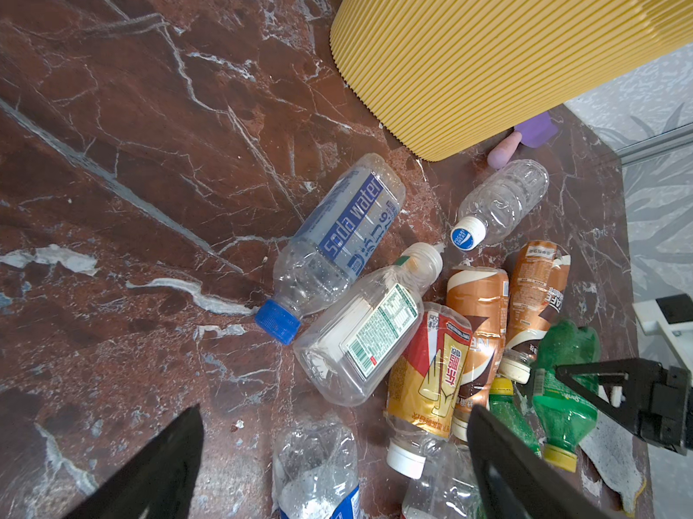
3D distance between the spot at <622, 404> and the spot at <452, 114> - 319 millimetres
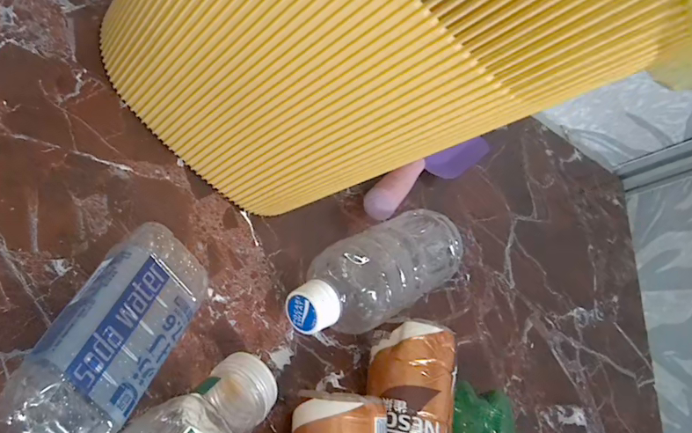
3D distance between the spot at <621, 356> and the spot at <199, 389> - 596 millimetres
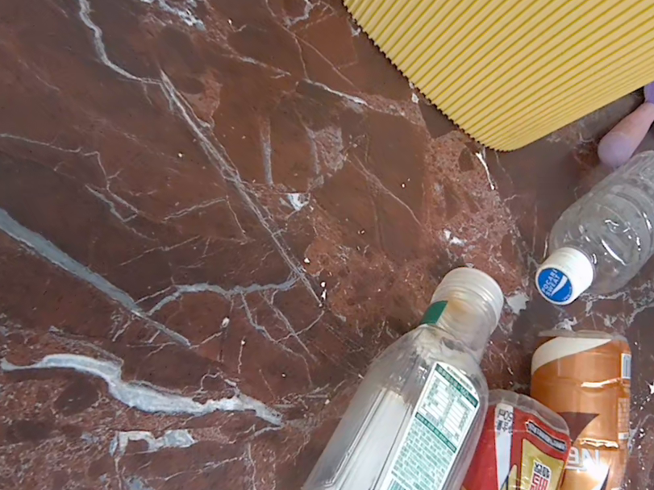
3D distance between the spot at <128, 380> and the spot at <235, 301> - 64 millimetres
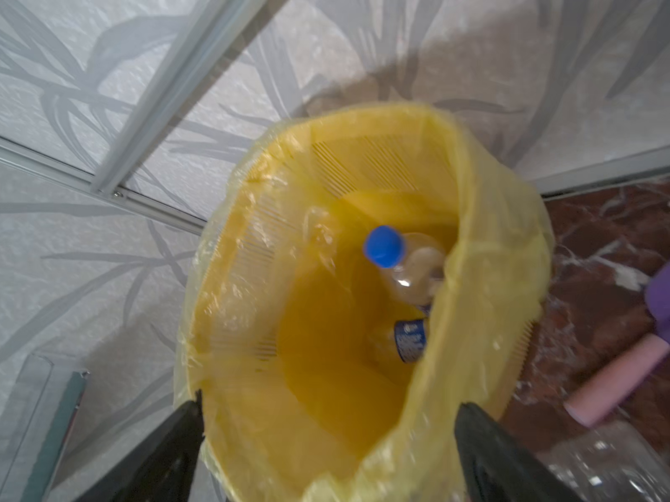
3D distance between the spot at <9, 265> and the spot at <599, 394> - 837 millimetres
